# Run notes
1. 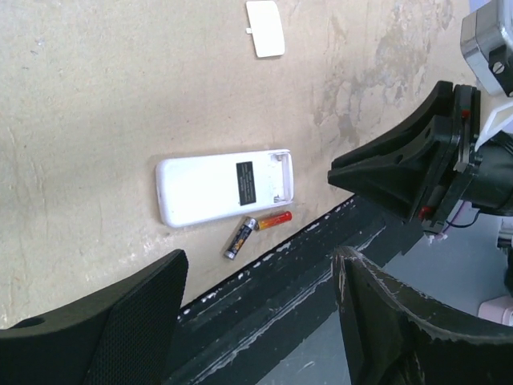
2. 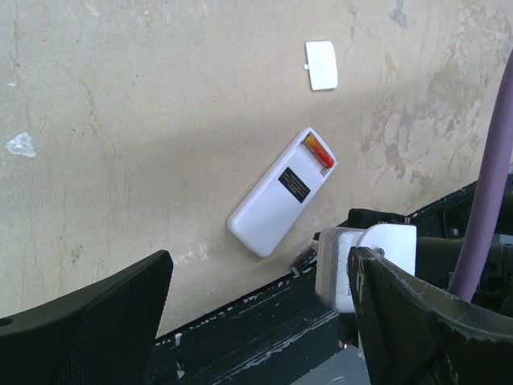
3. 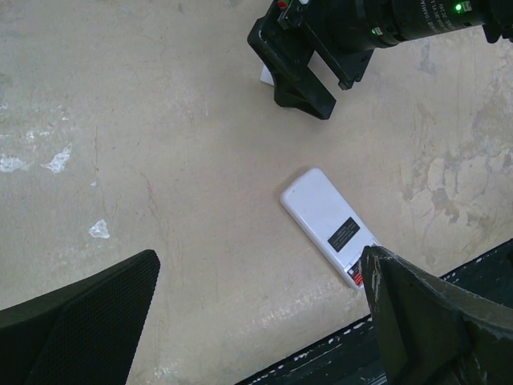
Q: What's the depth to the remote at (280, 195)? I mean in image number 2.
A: Approximately 32.9 centimetres
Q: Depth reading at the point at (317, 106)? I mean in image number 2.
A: Approximately 36.4 centimetres
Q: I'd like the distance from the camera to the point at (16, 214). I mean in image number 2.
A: Approximately 25.3 centimetres
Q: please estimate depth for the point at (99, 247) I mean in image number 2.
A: Approximately 27.9 centimetres
